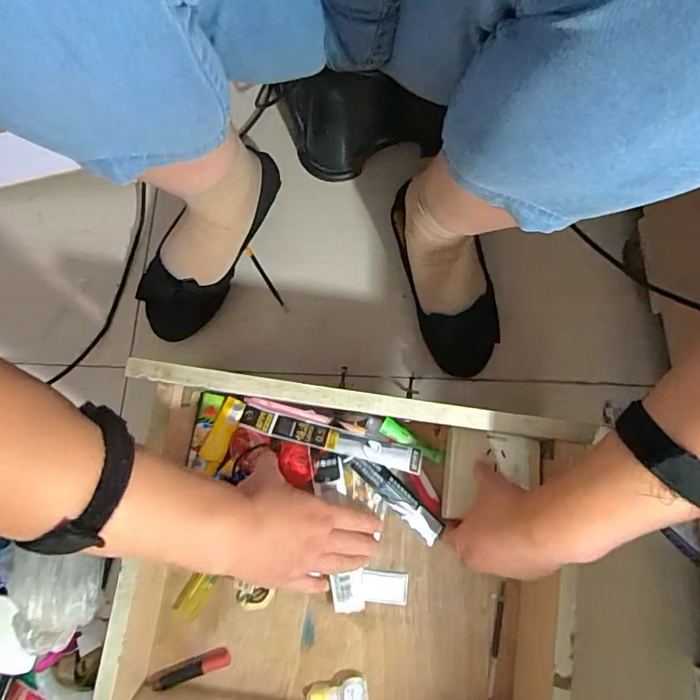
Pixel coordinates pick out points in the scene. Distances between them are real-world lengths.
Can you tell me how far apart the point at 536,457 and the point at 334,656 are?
27.2 cm

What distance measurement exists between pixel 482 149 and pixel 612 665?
587 mm

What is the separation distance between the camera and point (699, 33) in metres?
0.129

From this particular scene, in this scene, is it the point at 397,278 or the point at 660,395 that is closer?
the point at 660,395

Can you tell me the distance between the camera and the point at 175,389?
1.361ft

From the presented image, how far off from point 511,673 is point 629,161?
18.35 inches

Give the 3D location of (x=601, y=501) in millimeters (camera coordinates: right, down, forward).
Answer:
(150, 90, 281)

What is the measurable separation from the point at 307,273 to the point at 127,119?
1.121 ft

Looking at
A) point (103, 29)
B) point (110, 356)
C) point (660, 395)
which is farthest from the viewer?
point (110, 356)

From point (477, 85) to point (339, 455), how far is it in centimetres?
32.7

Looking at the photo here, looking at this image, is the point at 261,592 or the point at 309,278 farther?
the point at 309,278

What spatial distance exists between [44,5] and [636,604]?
690 millimetres

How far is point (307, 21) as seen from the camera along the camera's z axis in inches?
12.73

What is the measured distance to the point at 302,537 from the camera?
14.53 inches

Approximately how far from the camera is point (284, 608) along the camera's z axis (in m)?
0.458

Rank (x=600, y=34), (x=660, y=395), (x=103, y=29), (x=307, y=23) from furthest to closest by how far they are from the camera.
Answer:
1. (x=307, y=23)
2. (x=660, y=395)
3. (x=103, y=29)
4. (x=600, y=34)

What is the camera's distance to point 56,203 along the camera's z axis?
577 mm

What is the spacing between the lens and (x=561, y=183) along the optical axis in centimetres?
22.3

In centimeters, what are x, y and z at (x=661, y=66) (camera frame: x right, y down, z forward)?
(9.5, -8.6, 14.1)

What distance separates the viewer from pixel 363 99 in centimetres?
50.0

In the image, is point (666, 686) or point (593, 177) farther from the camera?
point (666, 686)

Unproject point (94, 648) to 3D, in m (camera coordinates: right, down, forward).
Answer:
(-0.233, 0.272, 0.430)

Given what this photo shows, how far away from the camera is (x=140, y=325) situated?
21.22 inches
